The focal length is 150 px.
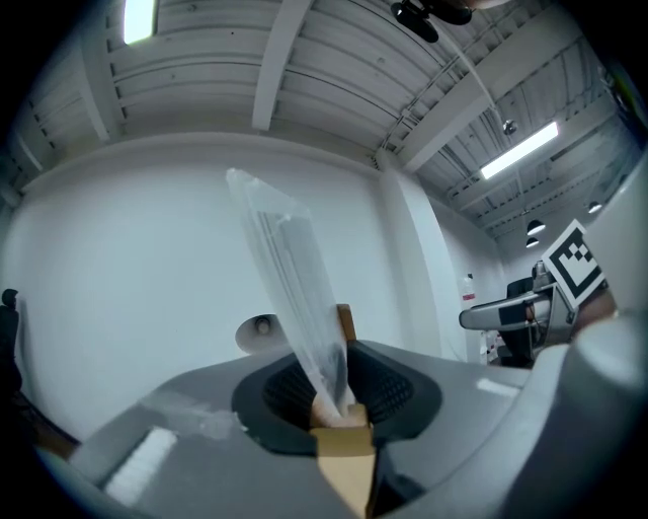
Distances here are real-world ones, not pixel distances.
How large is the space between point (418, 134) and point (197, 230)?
2.200 meters

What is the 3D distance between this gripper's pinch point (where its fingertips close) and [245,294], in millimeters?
812

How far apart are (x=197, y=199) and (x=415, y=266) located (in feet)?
5.581

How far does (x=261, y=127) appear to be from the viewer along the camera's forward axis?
1.011m

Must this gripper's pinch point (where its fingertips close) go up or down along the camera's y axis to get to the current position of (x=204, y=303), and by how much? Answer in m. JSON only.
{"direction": "down", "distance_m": 0.161}

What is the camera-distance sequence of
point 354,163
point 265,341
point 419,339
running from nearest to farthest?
1. point 265,341
2. point 419,339
3. point 354,163

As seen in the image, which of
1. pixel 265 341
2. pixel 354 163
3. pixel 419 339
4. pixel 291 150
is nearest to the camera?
pixel 265 341

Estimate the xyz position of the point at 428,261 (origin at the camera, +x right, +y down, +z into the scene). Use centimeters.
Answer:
(82.8, -1.7, 112.6)

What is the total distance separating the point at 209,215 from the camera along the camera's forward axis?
80.1 centimetres

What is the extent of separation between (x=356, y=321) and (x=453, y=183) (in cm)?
289.4

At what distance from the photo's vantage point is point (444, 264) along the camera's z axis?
1.233 meters

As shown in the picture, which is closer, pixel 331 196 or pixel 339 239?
pixel 339 239

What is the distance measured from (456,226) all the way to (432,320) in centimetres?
225.9

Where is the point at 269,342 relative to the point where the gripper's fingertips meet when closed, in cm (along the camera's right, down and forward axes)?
(-16.6, 16.2, 26.7)

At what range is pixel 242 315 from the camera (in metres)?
0.731

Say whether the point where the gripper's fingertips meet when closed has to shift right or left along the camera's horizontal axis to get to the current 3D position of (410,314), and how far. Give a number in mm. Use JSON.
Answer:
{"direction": "right", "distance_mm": 700}

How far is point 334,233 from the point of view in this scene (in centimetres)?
112.3

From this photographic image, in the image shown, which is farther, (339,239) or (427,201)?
(427,201)

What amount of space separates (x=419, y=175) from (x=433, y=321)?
2.120 meters

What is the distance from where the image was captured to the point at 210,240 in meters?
0.768

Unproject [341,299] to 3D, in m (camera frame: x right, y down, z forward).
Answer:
(0.092, 0.239, 0.983)

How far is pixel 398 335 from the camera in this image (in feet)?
3.535

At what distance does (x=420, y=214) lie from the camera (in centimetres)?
131.5

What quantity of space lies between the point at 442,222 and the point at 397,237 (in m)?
1.382

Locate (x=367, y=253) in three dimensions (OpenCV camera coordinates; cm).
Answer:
(31.1, -7.2, 118.9)

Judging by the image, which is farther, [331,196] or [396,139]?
[396,139]

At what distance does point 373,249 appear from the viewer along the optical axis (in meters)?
1.228
